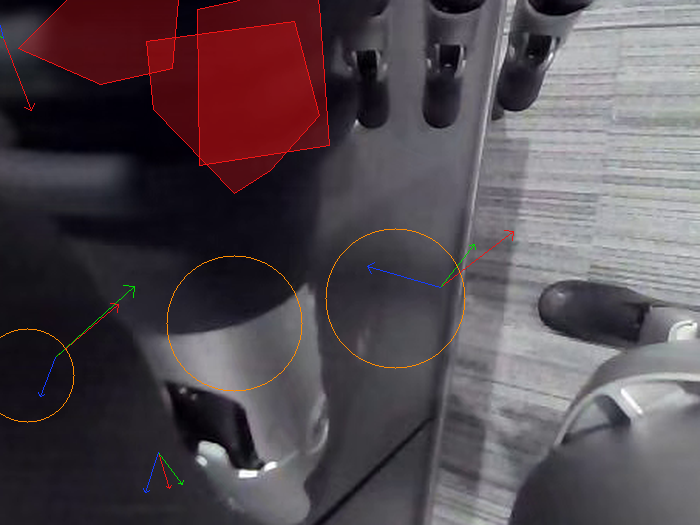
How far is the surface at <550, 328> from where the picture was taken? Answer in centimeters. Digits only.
56.9
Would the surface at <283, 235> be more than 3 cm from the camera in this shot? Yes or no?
yes
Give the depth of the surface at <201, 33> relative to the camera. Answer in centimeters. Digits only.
4.2
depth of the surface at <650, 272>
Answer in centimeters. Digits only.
54.6
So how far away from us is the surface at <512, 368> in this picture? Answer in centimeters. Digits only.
59.5
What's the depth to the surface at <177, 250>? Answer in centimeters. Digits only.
5.3
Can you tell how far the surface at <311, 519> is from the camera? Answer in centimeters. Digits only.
18.8
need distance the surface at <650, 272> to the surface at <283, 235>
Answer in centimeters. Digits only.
61.2
